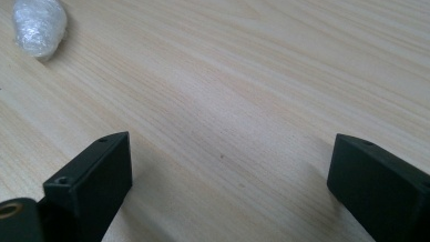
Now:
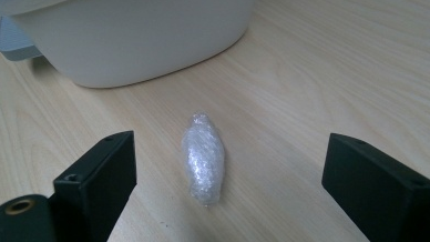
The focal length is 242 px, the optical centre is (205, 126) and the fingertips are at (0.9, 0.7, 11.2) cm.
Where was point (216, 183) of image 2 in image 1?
[49, 33]
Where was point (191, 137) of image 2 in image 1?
out of view
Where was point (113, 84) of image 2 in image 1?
out of view
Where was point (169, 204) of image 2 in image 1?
[4, 71]
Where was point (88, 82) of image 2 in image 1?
out of view
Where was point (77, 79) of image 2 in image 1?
out of view
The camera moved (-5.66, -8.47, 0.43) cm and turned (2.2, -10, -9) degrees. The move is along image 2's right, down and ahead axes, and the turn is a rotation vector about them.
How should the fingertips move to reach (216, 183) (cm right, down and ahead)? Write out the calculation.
In image 1: (49, 33)
Lens distortion: small
With the camera's turn undone = (49, 33) rotated by (-2.2, 10, 9) degrees = (118, 33)
Shift in y = 33 - 183 = -150 px
Pixels from centre = 33 - 126 = -93 px
Depth = (focal length * move down - pixels from centre * move ahead) / shift = (242 * (-8.47) - (-93) * 0.43) / (-150) = (-2049.74 - (-39.99)) / (-150) = -2009.75 / (-150) = 13.4 cm
Right of the camera = (x - centre x) * depth / focal length = (216 - 205) * 13.4 / 242 = 0.6 cm
Down from the camera = (y - centre y) * depth / focal length = (183 - 126) * 13.4 / 242 = 3.2 cm
From the fingertips = (right, down, depth) - fingertips = (0.6, 3.2, 13.4) - (0.9, 0.7, 11.2) = (-0.3, 2.5, 2.2) cm
Between the fingers? no
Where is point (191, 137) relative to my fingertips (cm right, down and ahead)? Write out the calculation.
In image 1: out of view, so can't triangulate
Depth by eye ~ 14.4 cm
Right of the camera = (x - centre x) * depth / focal length = (191 - 205) * 14.4 / 242 = -0.8 cm
Down from the camera = (y - centre y) * depth / focal length = (137 - 126) * 14.4 / 242 = 0.7 cm
From the fingertips = (right, down, depth) - fingertips = (-0.8, 0.7, 14.4) - (0.9, 0.7, 11.2) = (-1.7, 0.0, 3.2) cm
Between the fingers? no
